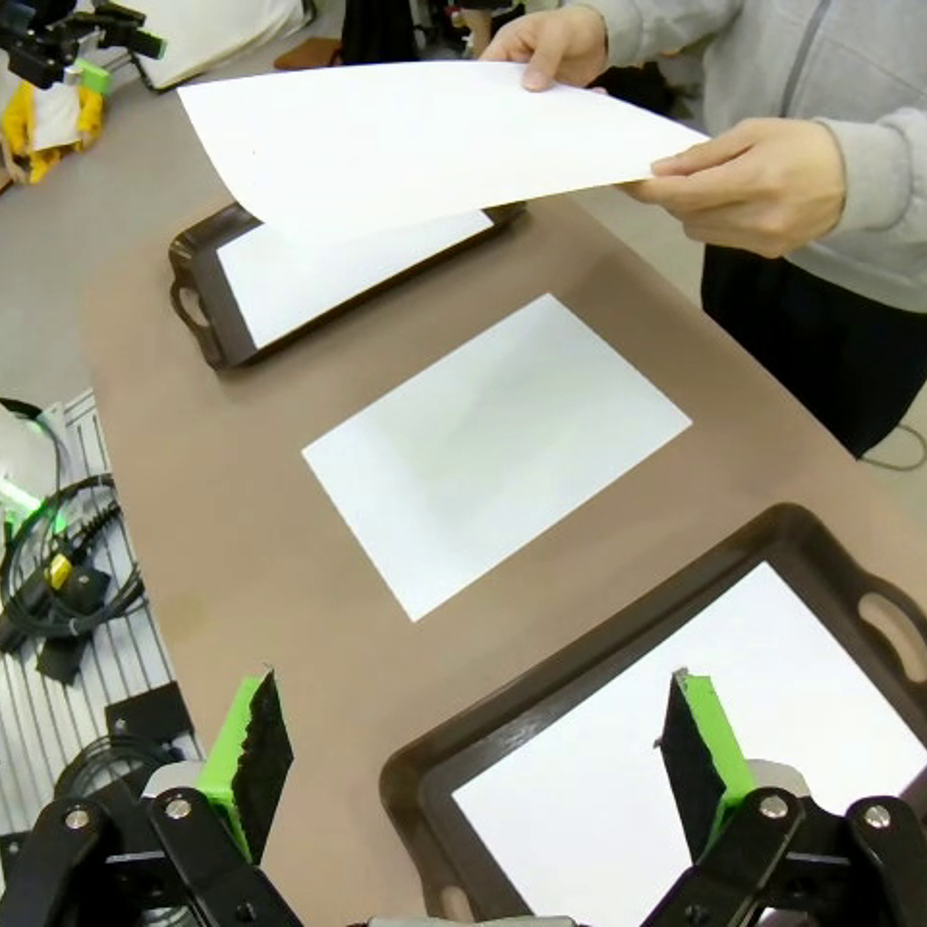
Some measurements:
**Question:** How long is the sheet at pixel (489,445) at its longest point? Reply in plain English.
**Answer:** The true length of the sheet at pixel (489,445), not its pixel size, is 29.2 cm.

